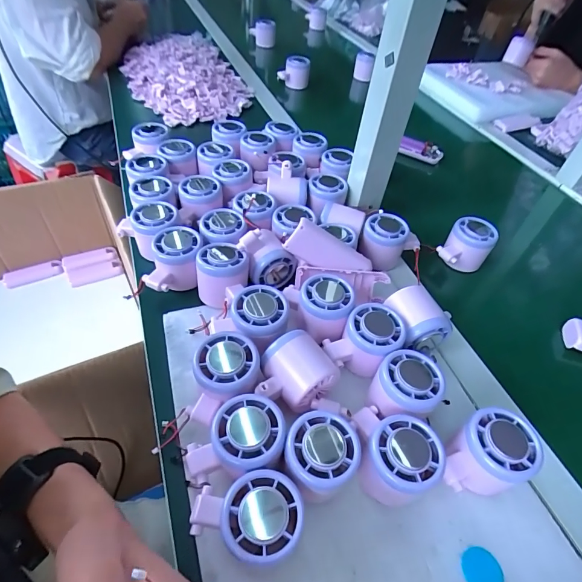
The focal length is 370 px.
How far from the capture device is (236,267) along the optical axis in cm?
39.0

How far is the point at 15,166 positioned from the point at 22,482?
1299 millimetres

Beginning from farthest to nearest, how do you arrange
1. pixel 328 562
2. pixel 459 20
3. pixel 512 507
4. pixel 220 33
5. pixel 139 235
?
pixel 220 33 → pixel 459 20 → pixel 139 235 → pixel 512 507 → pixel 328 562

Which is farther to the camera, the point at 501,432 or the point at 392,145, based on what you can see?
the point at 392,145

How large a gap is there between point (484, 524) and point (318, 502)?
131 millimetres

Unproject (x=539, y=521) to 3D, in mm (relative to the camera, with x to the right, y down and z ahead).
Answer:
(200, 185, 300)

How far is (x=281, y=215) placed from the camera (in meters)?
0.46

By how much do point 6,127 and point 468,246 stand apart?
5.523 ft

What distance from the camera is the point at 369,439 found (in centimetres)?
29.5

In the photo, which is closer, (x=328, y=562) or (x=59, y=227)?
(x=328, y=562)

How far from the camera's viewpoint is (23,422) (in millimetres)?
311

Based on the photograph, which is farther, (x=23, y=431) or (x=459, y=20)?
(x=459, y=20)

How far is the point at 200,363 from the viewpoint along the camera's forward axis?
0.31m

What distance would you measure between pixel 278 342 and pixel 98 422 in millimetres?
299

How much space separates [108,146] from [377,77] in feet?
3.13

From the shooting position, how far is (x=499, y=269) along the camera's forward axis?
0.83 meters

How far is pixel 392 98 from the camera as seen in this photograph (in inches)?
15.84

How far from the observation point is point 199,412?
12.11 inches

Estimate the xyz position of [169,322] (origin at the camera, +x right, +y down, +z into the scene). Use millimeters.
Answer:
(-130, 33, 402)

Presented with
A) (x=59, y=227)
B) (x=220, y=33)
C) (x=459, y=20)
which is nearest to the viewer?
(x=59, y=227)

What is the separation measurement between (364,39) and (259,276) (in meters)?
1.20

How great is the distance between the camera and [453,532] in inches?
11.39

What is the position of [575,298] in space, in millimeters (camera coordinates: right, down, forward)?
(648, 17, 852)
